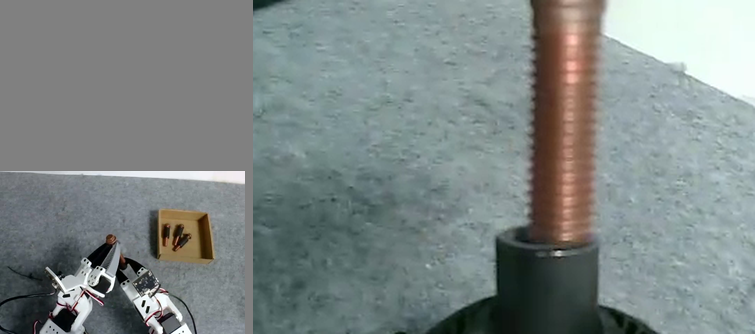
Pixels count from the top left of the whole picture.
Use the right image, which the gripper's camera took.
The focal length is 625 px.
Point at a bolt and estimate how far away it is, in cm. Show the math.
Location: (566, 100)
Endpoints: (535, 67), (597, 68)
Apparent size = √((597 - 535)² + (68 - 67)²) = 62 px
Actual size ≈ 1.2 cm
Depth = focal length × actual size / apparent size = 625 × 1.2 / 62 = 12.1 cm
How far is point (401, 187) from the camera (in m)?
0.317
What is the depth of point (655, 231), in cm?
33.1
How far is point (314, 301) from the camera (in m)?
0.251
